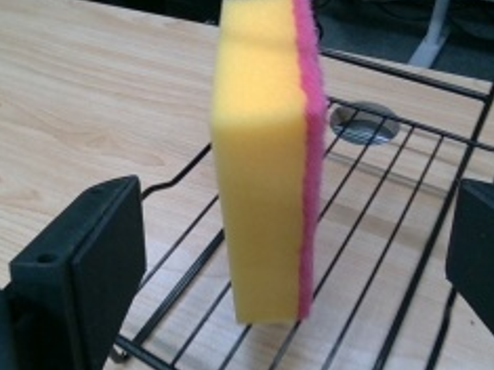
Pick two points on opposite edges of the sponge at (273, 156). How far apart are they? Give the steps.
Physical size ≈ 2.9 cm
Edges: (215, 156), (322, 156)
Size in the image = 322 - 215 = 107 px
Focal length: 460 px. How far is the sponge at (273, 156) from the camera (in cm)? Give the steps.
Depth = focal length * physical size / size in the image = 460 * 2.9 / 107 = 12.5 cm
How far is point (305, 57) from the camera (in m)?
0.129
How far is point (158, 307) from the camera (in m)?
0.236
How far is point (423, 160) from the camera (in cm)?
30.1
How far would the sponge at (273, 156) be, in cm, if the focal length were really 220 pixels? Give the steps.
Depth = focal length * physical size / size in the image = 220 * 2.9 / 107 = 6.0 cm
